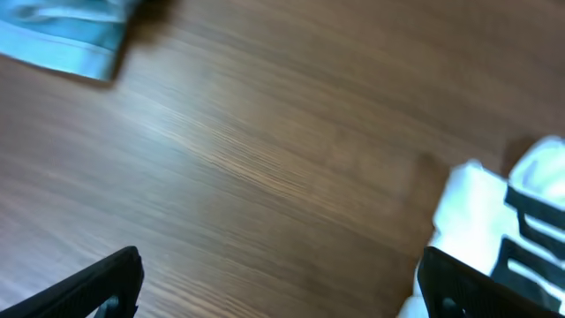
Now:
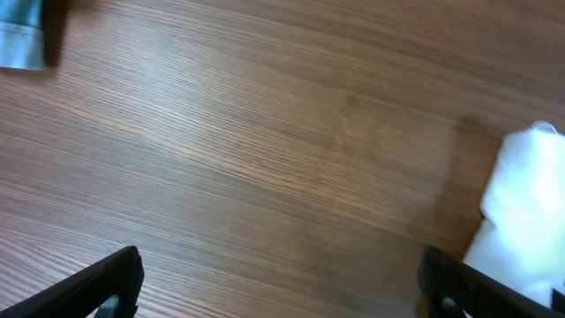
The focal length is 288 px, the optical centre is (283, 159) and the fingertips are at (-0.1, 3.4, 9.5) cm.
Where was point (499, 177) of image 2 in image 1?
[446, 199]
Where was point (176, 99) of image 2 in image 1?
[207, 116]
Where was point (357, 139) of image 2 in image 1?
[344, 162]
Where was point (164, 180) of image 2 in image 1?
[188, 178]
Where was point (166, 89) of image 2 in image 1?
[200, 108]
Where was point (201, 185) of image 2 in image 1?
[218, 185]
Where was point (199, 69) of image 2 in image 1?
[228, 95]
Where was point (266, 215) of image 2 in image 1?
[267, 214]
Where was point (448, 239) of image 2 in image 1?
[408, 246]
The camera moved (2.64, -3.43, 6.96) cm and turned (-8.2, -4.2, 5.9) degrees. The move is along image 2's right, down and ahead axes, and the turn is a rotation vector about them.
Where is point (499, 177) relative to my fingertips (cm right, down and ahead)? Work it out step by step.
In image 1: (446, 199)
Lens distortion: small
Without the rotation = (446, 199) rotated by (8.2, 4.2, -5.9) degrees = (475, 140)
Disparity in y = 140 - 177 = -37 px
Pixels from centre = 140 - 159 = -19 px
Depth = (focal length * move down - pixels from centre * move ahead) / disparity = (288 * (-3.43) - (-19) * 6.96) / (-37) = (-987.84 - (-132.24)) / (-37) = -855.6 / (-37) = 23.1 cm
Right of the camera: about 17.6 cm
Down from the camera: about 1.4 cm
Offset = (right, down, depth) - fingertips = (17.6, 1.4, 23.1) - (-0.1, 3.4, 9.5) = (17.7, -2.0, 13.6) cm
If I closed now, would that point be between the fingertips? no
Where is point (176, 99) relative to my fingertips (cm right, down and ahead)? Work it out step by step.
In image 1: (207, 116)
Lens distortion: small
Without the rotation = (207, 116) rotated by (8.2, 4.2, -5.9) degrees = (221, 81)
Disparity in x = 221 - 176 = 45 px
Pixels from centre = 221 - 283 = -62 px
Depth = (focal length * move right - pixels from centre * move ahead) / disparity = (288 * 2.64 - (-62) * 6.96) / 45 = (760.32 - (-431.52)) / 45 = 1191.84 / 45 = 26.5 cm
Right of the camera = (x - centre x) * depth / focal length = (176 - 283) * 26.5 / 288 = -9.8 cm
Down from the camera = (y - centre y) * depth / focal length = (99 - 159) * 26.5 / 288 = -5.5 cm
Offset = (right, down, depth) - fingertips = (-9.8, -5.5, 26.5) - (-0.1, 3.4, 9.5) = (-9.7, -8.9, 17.0) cm
If I closed now, would that point be between the fingertips? no
